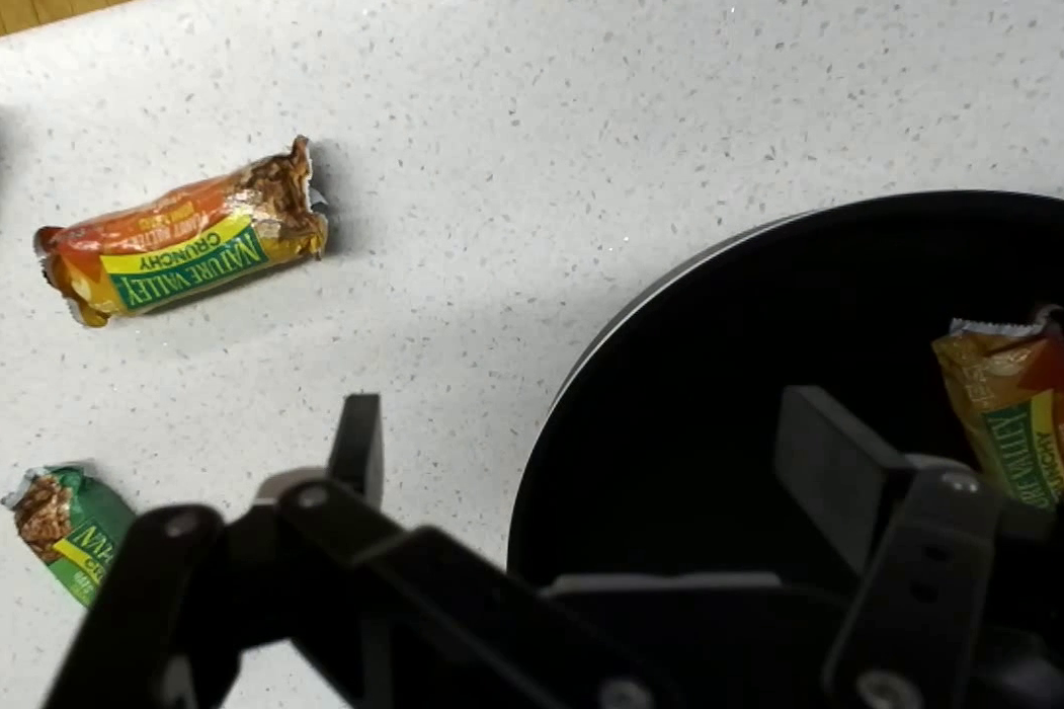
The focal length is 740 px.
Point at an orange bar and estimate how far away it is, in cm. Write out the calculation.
Position in the image: (187, 232)
Edge pixels: (170, 191), (206, 292)
Span in the image = sqrt((206 - 170)^2 + (292 - 191)^2) = 107 px
Actual span: about 4.2 cm
Distance = focal length * actual span / span in the image = 740 * 4.2 / 107 = 29.0 cm
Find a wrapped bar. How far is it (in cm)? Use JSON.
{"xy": [1009, 400], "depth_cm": 27.6}
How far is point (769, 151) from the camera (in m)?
0.287
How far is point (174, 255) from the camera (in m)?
0.291
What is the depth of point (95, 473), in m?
0.357
